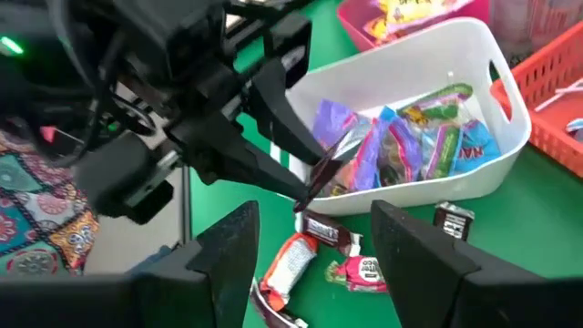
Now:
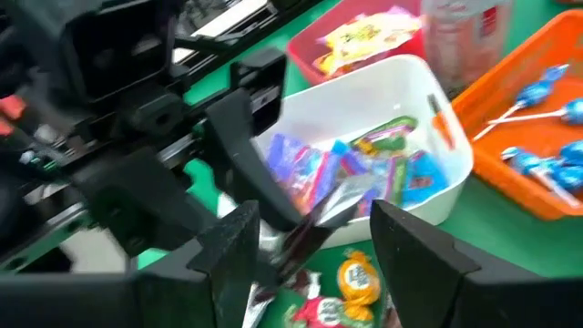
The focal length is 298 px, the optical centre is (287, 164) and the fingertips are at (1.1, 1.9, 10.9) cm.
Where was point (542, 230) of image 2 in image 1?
out of view
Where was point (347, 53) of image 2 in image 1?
[401, 16]
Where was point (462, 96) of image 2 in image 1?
[526, 62]
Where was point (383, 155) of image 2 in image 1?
[432, 123]
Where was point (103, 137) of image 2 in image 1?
[183, 104]
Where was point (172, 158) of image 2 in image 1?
[231, 114]
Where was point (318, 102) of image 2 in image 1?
[367, 69]
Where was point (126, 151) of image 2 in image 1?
[201, 113]
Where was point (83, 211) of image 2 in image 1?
[177, 156]
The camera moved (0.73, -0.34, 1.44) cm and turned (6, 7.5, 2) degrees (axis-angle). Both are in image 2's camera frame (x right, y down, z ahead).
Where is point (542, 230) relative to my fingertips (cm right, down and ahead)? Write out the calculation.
Match in image 1: out of view, so can't triangulate
Depth ≈ 22.2 cm
Right of the camera ≈ 19.3 cm
Down from the camera ≈ 5.0 cm
Offset = (right, down, depth) − fingertips = (19.3, 5.0, 22.2) − (1.1, 1.9, 10.9) = (18.2, 3.1, 11.3) cm
Between the fingers? no
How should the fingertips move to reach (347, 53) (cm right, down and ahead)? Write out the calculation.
Match in image 1: (401, 16)
Lens distortion: small
With the camera's turn undone = (401, 16) rotated by (-6, -7.5, -2) degrees = (350, 55)
Shift in x = 350 − 347 = 3 px, too small to triangulate
Depth ≈ 32.2 cm
Right of the camera = (x − centre x) × depth ÷ focal length = (347 − 287) × 32.2 ÷ 298 = 6.5 cm
Down from the camera = (y − centre y) × depth ÷ focal length = (53 − 164) × 32.2 ÷ 298 = -12.0 cm
Offset = (right, down, depth) − fingertips = (6.5, -12.0, 32.2) − (1.1, 1.9, 10.9) = (5.4, -13.9, 21.3) cm
Between the fingers? no
